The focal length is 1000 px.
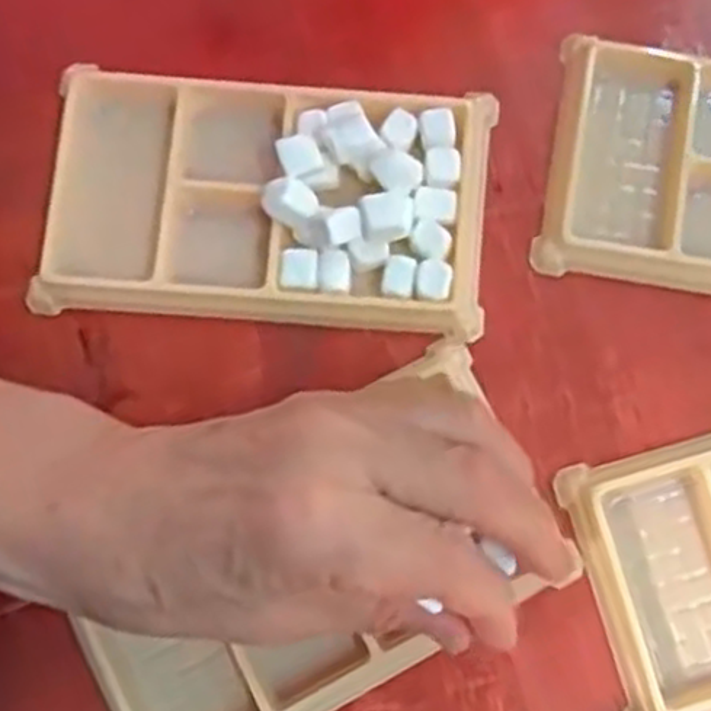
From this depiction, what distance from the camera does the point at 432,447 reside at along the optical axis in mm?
252

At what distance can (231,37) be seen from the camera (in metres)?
0.331

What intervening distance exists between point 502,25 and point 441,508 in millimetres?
167

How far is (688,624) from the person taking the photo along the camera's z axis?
0.291 metres

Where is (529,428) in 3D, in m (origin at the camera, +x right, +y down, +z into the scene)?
(0.053, 0.022, 0.304)

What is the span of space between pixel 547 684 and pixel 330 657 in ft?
0.211

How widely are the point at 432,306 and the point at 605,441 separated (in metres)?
0.067

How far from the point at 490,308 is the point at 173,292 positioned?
97 mm

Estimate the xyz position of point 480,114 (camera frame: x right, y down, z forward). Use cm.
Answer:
(4.0, -7.7, 31.4)

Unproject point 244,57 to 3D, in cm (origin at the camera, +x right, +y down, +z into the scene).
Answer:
(-3.5, -9.6, 32.6)

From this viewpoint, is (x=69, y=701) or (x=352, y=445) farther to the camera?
(x=69, y=701)

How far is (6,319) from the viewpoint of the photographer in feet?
1.074

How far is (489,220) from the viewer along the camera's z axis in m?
0.317

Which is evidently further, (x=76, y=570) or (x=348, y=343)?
(x=348, y=343)

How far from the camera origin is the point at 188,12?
33.4 cm

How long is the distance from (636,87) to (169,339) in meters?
0.170

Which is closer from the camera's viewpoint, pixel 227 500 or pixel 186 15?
pixel 227 500

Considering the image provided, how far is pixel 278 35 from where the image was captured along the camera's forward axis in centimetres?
32.7

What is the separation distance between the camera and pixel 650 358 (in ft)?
1.003

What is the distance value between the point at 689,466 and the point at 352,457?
0.356 feet

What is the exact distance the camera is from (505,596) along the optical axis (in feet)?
0.825
